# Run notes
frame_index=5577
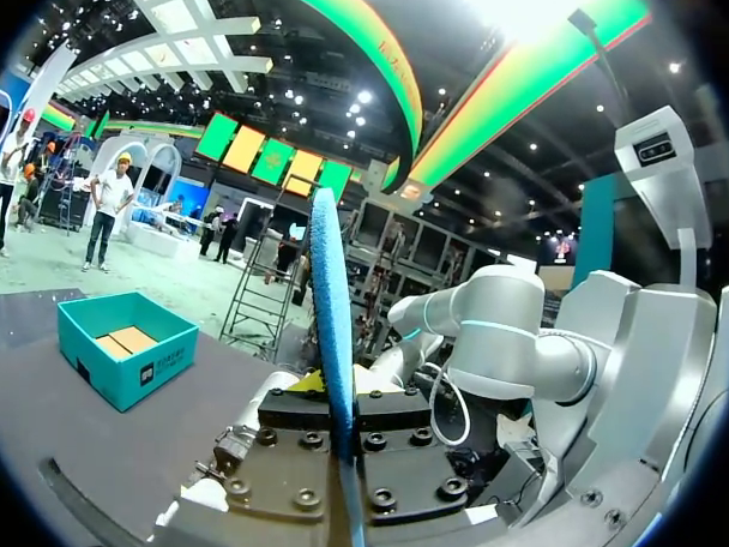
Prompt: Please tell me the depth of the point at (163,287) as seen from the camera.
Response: I'd say 297 cm.

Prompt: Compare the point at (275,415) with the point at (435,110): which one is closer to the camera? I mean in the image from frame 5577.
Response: Looks like the point at (275,415).

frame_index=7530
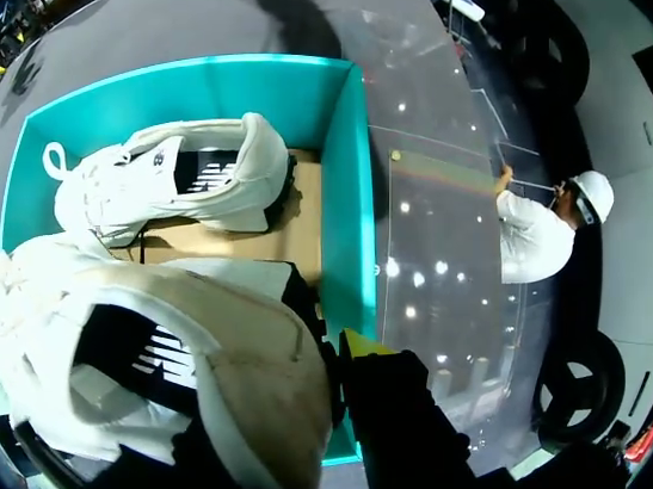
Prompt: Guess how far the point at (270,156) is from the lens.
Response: 17 cm or so.

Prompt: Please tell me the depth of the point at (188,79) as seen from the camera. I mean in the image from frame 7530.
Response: Roughly 15 cm.

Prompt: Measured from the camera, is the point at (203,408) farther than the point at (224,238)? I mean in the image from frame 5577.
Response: no

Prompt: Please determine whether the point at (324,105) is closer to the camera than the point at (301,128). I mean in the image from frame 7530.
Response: yes

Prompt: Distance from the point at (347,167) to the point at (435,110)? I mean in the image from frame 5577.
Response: My estimate is 308 cm.

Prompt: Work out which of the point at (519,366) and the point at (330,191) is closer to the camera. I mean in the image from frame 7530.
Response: It looks like the point at (330,191) is nearer.

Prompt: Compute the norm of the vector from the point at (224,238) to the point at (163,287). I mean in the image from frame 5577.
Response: It's about 328 cm.

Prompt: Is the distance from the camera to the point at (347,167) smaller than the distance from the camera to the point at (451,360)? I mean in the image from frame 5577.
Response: no

